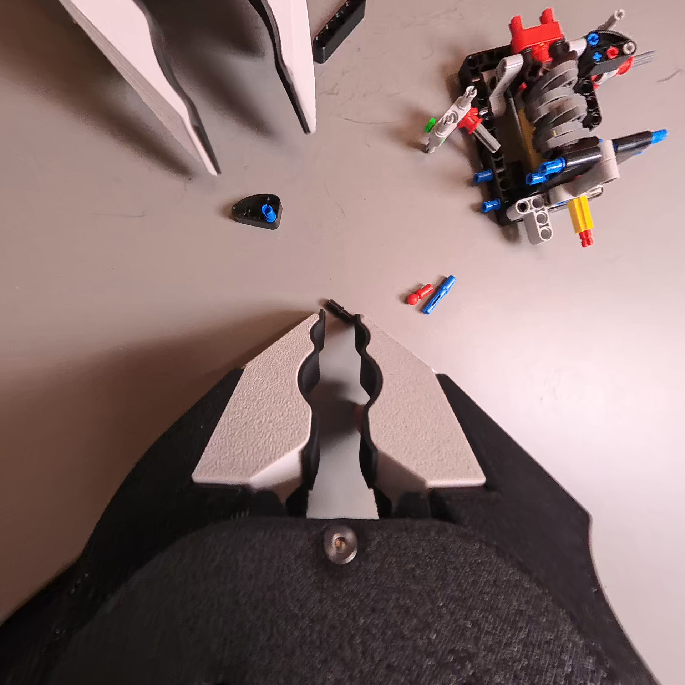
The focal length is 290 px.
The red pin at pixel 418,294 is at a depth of 0.154 m.
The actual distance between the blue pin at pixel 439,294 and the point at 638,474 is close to 0.153 m.
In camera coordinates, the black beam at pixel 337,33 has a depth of 0.148 m.
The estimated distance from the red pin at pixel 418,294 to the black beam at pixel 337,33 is 0.141 m.
